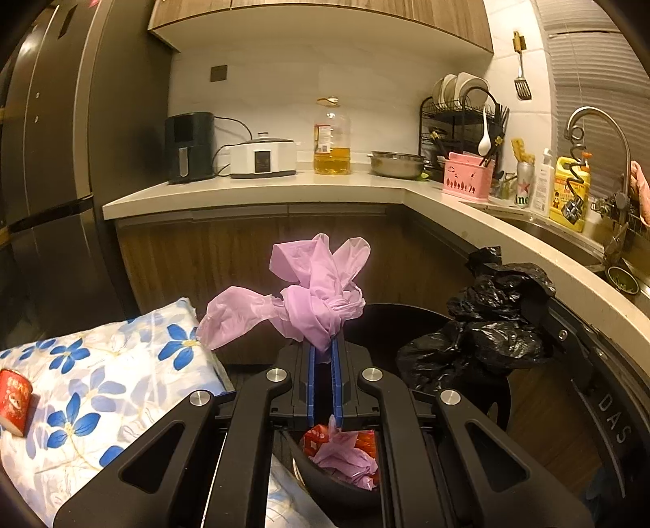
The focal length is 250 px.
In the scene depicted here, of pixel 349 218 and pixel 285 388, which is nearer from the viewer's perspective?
pixel 285 388

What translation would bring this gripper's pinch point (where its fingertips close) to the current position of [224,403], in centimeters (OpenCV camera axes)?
(-3.2, 1.1, -6.1)

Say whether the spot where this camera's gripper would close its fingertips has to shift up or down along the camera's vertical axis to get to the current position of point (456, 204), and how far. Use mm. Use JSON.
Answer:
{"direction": "up", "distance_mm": 180}

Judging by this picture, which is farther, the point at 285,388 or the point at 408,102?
the point at 408,102

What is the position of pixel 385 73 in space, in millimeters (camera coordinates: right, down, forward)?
(321, -991, 984)

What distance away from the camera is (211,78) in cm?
89.4

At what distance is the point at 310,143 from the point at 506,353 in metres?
1.21

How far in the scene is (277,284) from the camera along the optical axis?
31.33 inches

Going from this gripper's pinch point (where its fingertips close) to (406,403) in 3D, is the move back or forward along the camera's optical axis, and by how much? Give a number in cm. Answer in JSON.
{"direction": "back", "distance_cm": 6.7}

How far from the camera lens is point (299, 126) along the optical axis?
3.506ft

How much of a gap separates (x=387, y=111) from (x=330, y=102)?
15.32 inches

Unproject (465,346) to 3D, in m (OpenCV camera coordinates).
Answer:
(0.077, 0.043, 0.115)

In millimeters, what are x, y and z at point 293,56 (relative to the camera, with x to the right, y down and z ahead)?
(-148, -1025, 905)

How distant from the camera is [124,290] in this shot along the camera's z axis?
71.2 cm

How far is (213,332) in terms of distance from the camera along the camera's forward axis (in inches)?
4.81

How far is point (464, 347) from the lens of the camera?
115mm

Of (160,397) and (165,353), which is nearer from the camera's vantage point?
(160,397)

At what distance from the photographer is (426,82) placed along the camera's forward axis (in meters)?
1.01

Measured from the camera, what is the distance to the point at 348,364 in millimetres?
87

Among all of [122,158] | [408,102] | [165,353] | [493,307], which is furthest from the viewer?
[408,102]

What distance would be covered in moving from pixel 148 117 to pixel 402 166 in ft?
3.78

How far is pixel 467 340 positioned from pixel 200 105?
1359 millimetres

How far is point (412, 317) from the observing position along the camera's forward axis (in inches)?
11.65

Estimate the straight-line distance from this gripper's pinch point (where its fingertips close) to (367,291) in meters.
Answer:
0.74

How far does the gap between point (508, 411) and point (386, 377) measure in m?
0.18

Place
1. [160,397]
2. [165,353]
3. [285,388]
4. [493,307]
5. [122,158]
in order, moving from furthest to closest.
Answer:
[122,158], [165,353], [160,397], [493,307], [285,388]

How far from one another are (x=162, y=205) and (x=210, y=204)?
0.526 ft
